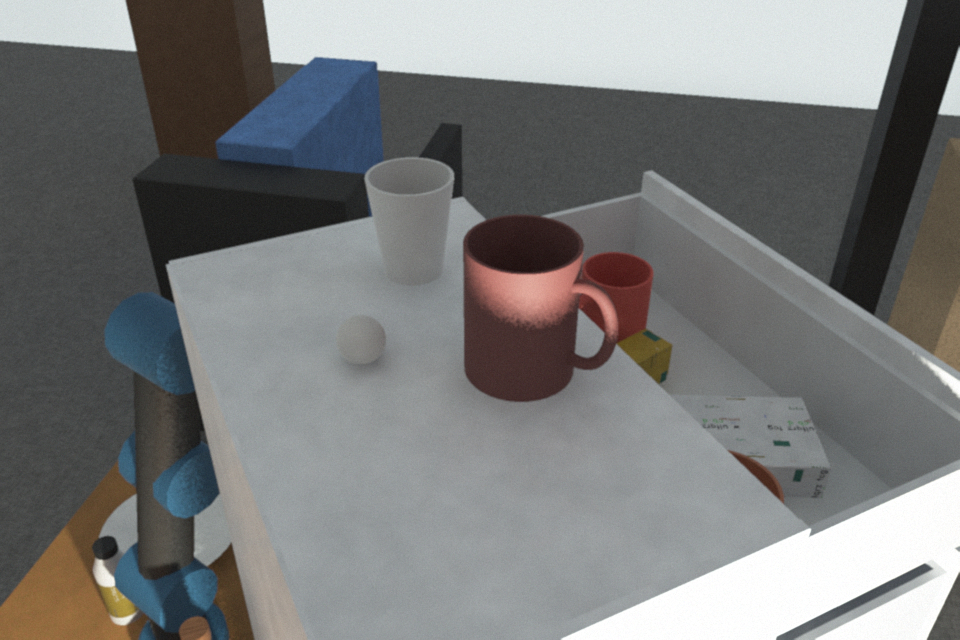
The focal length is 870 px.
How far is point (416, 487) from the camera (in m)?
0.591
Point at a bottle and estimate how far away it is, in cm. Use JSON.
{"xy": [105, 580], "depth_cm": 114.2}
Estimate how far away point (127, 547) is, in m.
1.298
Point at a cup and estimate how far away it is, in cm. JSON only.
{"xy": [411, 217], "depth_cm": 75.1}
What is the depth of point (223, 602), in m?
1.226
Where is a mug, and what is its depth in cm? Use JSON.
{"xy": [527, 307], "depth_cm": 61.6}
